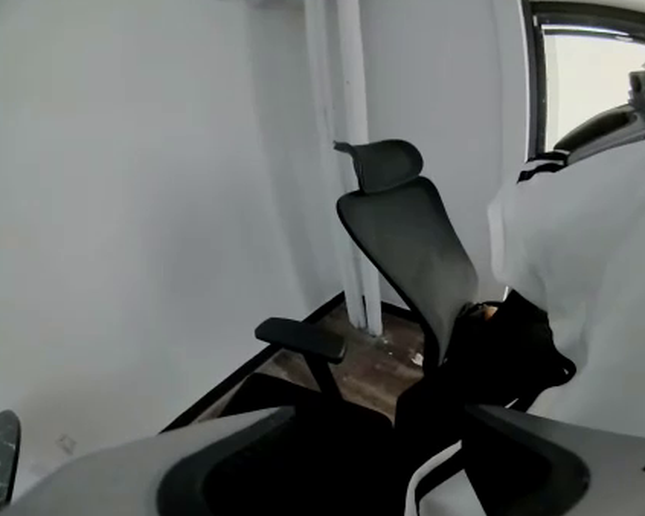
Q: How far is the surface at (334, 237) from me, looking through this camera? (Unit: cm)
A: Its depth is about 134.5 centimeters.
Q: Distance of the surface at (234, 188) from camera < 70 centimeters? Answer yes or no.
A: no
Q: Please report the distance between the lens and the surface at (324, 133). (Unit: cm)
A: About 106.1 centimeters.
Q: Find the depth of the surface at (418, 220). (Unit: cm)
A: It's 69.4 centimeters away.
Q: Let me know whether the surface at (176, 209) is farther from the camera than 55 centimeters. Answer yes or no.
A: yes
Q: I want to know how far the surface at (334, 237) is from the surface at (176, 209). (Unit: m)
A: My estimate is 0.805 meters.
